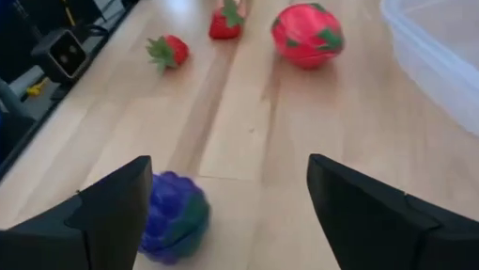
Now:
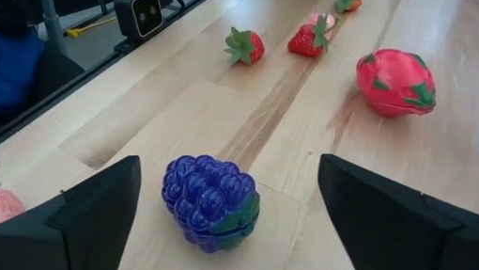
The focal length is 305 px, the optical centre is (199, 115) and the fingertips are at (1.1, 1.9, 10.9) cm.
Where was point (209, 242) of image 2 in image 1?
[166, 255]
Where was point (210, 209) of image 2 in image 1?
[154, 225]
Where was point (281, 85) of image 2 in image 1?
[211, 74]
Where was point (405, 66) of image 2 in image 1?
[308, 17]
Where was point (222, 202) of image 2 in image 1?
[162, 215]
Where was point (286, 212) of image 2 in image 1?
[242, 195]
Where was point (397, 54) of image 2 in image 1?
[299, 8]
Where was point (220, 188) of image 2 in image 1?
[159, 202]
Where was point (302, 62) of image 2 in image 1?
[226, 45]
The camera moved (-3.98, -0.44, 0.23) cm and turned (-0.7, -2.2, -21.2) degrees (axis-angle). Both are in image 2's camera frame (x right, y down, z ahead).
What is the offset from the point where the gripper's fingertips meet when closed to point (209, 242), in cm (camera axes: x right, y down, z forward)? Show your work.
In image 1: (166, 255)
Lens distortion: small
With the camera's turn undone = (166, 255) rotated by (0.7, 2.2, 21.2) degrees = (131, 231)
Shift in x = 131 - 209 = -78 px
Pixels from centre = 131 - 199 = -68 px
Depth = (focal length * move right - pixels from centre * move ahead) / shift = (305 * (-3.98) - (-68) * 0.23) / (-78) = (-1213.9 - (-15.64)) / (-78) = -1198.26 / (-78) = 15.4 cm
Right of the camera = (x - centre x) * depth / focal length = (209 - 199) * 15.4 / 305 = 0.5 cm
Down from the camera = (y - centre y) * depth / focal length = (242 - 115) * 15.4 / 305 = 6.4 cm
Offset = (right, down, depth) - fingertips = (0.5, 6.4, 15.4) - (1.1, 1.9, 10.9) = (-0.6, 4.5, 4.5) cm
If I closed now, would that point be between the fingertips? no
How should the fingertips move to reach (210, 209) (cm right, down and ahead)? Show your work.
In image 1: (154, 225)
Lens distortion: small
With the camera's turn undone = (154, 225) rotated by (0.7, 2.2, 21.2) degrees = (130, 199)
Shift in x = 130 - 210 = -80 px
Pixels from centre = 130 - 199 = -69 px
Depth = (focal length * move right - pixels from centre * move ahead) / shift = (305 * (-3.98) - (-69) * 0.23) / (-80) = (-1213.9 - (-15.87)) / (-80) = -1198.03 / (-80) = 15.0 cm
Right of the camera = (x - centre x) * depth / focal length = (210 - 199) * 15.0 / 305 = 0.5 cm
Down from the camera = (y - centre y) * depth / focal length = (209 - 115) * 15.0 / 305 = 4.6 cm
Offset = (right, down, depth) - fingertips = (0.5, 4.6, 15.0) - (1.1, 1.9, 10.9) = (-0.6, 2.7, 4.1) cm
If I closed now, would that point be between the fingertips? no
